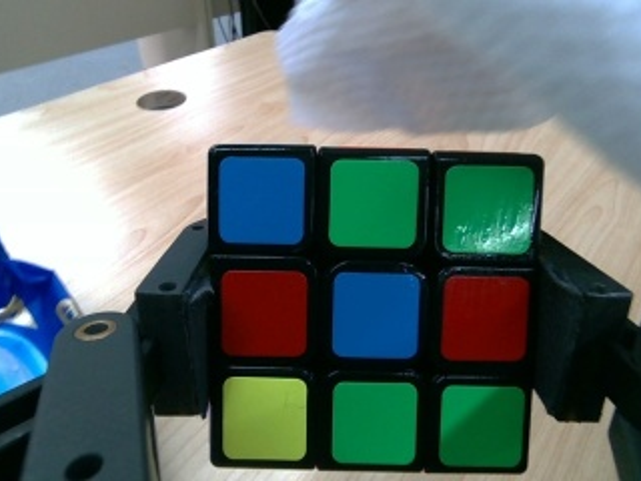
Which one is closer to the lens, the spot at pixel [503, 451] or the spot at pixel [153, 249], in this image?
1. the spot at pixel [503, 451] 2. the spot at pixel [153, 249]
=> 1
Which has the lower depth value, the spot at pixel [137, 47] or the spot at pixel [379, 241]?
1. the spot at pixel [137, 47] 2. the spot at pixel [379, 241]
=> 2
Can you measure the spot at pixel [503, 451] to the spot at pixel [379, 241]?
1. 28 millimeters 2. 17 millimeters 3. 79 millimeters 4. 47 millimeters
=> 4
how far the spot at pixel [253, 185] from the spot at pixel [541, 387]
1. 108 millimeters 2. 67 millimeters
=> 2
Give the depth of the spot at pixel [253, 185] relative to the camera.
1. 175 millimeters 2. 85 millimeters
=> 2
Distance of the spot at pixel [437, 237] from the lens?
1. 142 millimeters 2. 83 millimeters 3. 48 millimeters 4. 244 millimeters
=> 2
